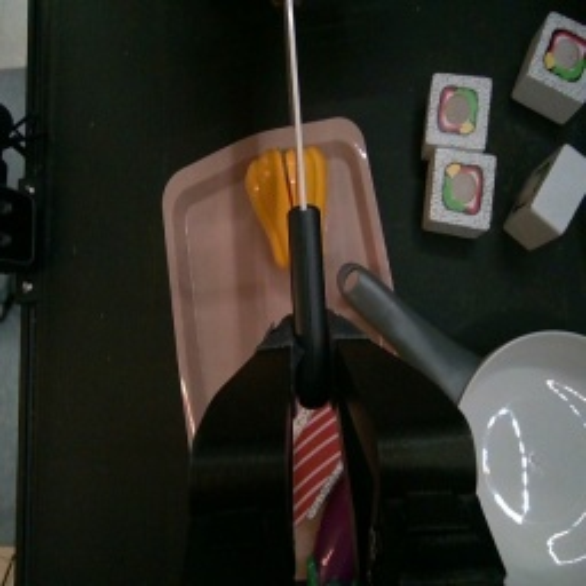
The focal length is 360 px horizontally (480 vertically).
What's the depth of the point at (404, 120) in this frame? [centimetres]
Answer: 27.8 centimetres
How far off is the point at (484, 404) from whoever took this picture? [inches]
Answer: 9.5 inches
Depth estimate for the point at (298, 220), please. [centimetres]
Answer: 11.6 centimetres
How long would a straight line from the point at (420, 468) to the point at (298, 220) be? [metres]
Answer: 0.066 metres
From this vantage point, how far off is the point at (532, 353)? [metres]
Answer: 0.233 metres
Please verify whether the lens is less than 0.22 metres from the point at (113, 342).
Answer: No
